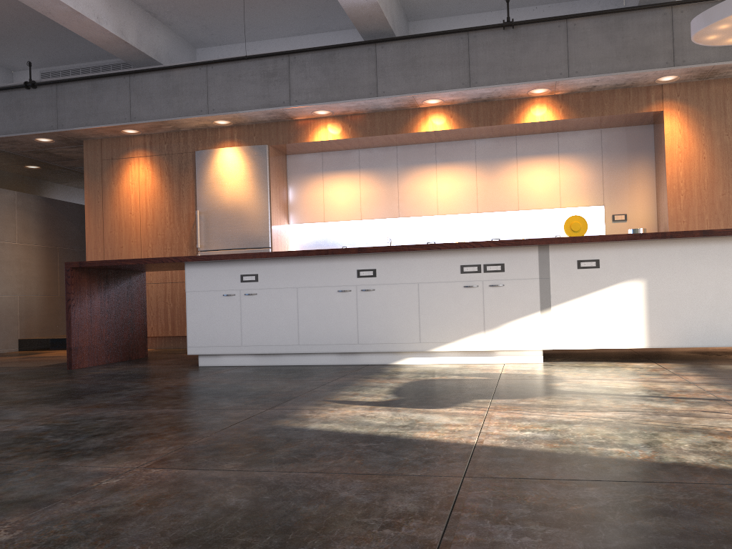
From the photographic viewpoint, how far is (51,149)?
28.1 ft

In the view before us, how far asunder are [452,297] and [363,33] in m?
3.56

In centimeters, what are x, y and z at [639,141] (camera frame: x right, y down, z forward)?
(283, -168, 727)

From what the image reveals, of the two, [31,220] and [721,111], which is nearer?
[721,111]

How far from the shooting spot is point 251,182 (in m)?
7.63

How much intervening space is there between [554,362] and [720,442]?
8.88 feet

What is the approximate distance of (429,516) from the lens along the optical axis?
1566 millimetres

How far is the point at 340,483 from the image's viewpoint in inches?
73.7

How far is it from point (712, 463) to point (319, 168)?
6.75m

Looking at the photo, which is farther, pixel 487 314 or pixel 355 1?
pixel 355 1

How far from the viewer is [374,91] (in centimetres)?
687

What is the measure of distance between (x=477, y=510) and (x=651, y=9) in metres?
6.20

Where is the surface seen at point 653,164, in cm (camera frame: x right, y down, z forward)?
(297, -141, 724)

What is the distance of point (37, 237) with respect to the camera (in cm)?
883

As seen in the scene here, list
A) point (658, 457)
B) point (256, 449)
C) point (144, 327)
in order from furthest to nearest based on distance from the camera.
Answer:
1. point (144, 327)
2. point (256, 449)
3. point (658, 457)

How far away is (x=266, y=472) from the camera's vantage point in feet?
6.64

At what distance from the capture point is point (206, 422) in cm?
292

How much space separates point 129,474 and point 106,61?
8.28 m

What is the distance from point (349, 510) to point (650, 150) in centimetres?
674

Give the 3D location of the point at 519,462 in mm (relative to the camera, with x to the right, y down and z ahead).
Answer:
(407, 562, 2037)

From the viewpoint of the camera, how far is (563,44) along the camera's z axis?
6452 millimetres

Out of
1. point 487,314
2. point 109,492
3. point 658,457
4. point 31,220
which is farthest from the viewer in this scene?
point 31,220

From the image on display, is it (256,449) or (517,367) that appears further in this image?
(517,367)
